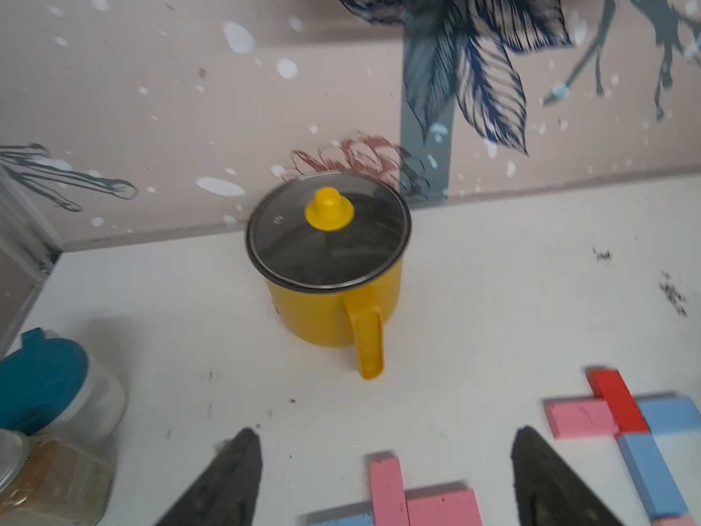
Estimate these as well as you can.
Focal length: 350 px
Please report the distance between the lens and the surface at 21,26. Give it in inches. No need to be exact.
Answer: 15 inches
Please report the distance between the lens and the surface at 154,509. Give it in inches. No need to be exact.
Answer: 13 inches
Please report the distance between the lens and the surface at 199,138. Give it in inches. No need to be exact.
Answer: 19 inches
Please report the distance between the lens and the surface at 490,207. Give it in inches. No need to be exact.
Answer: 22 inches
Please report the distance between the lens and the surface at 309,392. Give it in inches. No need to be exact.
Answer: 15 inches
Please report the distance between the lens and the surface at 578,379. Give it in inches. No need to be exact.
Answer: 15 inches
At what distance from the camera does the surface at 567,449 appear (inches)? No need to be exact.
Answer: 13 inches
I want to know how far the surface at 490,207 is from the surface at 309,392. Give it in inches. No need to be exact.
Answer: 15 inches
